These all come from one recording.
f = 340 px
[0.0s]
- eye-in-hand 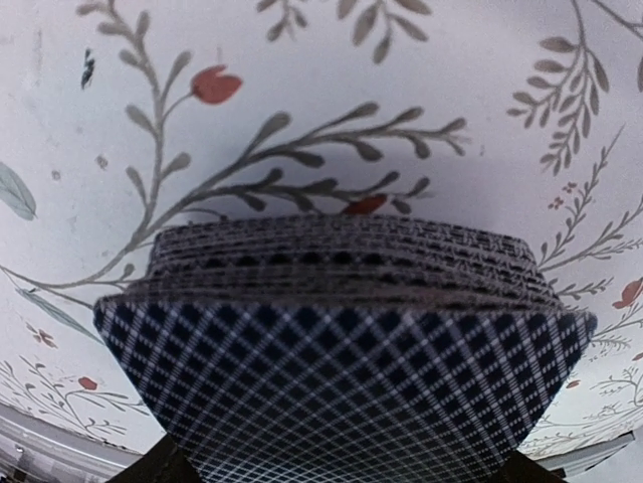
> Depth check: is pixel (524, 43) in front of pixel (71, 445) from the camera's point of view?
Yes
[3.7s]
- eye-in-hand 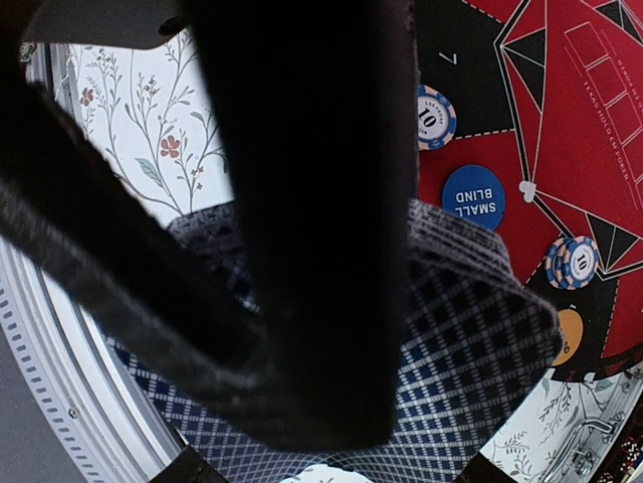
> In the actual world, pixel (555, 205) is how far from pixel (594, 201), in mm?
46 mm
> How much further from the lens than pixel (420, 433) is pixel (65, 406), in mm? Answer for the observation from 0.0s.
59 mm
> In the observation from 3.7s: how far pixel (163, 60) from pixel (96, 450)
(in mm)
342 mm
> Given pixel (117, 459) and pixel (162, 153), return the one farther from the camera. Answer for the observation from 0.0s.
Pixel (117, 459)
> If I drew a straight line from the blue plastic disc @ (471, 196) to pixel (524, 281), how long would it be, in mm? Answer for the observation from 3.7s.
78 mm
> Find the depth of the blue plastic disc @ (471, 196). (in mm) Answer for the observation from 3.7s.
213 mm
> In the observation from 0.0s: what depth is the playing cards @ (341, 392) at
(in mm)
42 mm
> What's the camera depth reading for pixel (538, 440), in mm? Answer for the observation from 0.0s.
136 mm
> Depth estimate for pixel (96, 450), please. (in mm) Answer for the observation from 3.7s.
231 mm
